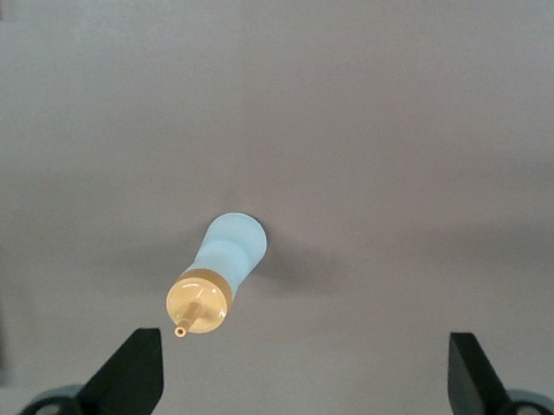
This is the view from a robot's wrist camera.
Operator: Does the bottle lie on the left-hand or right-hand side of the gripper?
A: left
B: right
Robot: A
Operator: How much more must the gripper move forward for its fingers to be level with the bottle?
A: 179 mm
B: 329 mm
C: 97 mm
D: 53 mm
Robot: B
